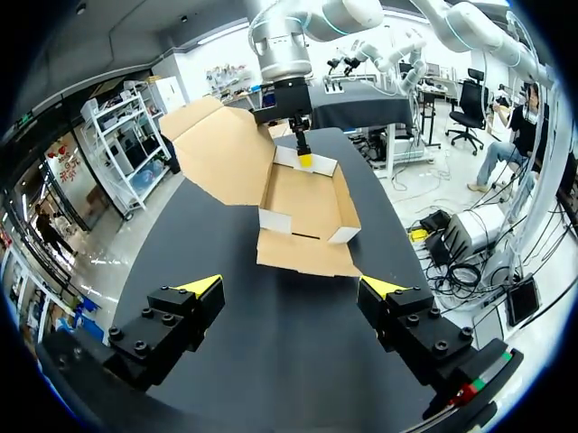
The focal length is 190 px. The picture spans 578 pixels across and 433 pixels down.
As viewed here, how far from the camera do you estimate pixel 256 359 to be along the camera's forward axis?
20.7 centimetres

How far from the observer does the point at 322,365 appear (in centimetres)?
18.5

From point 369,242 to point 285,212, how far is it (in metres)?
0.155

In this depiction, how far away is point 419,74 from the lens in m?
1.035

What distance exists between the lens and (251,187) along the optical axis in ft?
0.818

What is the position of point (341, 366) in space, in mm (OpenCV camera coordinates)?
(65, 199, 178)

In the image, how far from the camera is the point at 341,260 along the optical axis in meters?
0.257

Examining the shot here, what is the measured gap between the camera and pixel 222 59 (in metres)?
3.395

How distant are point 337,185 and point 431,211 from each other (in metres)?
1.299

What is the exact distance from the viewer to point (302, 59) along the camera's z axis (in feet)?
0.832

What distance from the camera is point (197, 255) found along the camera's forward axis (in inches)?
14.96

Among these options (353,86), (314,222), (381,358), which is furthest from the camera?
(353,86)

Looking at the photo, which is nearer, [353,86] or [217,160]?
[217,160]

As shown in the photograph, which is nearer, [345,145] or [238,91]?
[345,145]

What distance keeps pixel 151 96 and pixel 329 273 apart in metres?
4.565

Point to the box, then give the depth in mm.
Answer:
(306, 202), 344 mm

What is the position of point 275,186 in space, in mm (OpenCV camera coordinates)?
(-28, -48, 357)

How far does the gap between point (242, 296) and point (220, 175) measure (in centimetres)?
20.0
